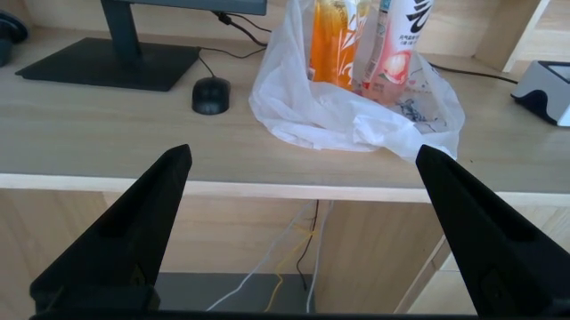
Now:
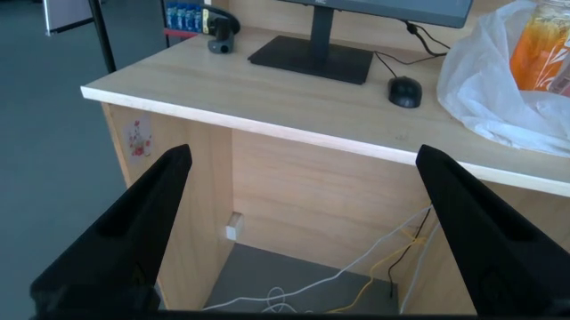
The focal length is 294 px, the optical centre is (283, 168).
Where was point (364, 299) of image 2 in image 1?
[277, 299]
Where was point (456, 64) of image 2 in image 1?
[268, 56]
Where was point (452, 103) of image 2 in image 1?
[260, 103]
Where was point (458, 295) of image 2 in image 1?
[346, 284]
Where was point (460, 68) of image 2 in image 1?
[269, 61]
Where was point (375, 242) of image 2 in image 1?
[277, 240]
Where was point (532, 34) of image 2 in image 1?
[320, 18]
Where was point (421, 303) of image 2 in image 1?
[326, 293]
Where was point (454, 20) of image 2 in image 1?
[252, 6]
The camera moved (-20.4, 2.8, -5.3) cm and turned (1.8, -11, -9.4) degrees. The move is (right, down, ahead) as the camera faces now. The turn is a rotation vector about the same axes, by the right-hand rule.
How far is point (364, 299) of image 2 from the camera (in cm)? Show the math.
Match in image 1: (277, 299)
Lens distortion: small
Corrected for the turn = (277, 299) rotated by (-1.8, 11, 9.4) degrees = (311, 313)
Disparity in x = 311 - 364 = -53 px
Pixels from centre = 311 - 283 = 28 px
Depth = (focal length * move right - pixels from centre * move ahead) / disparity = (294 * (-20.4) - 28 * (-5.3)) / (-53) = (-5997.6 - (-148.4)) / (-53) = -5849.2 / (-53) = 110.4 cm
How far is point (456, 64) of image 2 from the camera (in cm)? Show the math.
Match in image 1: (268, 56)
Lens distortion: small
Corrected for the turn = (268, 56) rotated by (-1.8, 11, 9.4) degrees = (342, 69)
Disparity in x = 342 - 456 = -114 px
Pixels from centre = 342 - 283 = 59 px
Depth = (focal length * move right - pixels from centre * move ahead) / disparity = (294 * (-20.4) - 59 * (-5.3)) / (-114) = (-5997.6 - (-312.7)) / (-114) = -5684.9 / (-114) = 49.9 cm
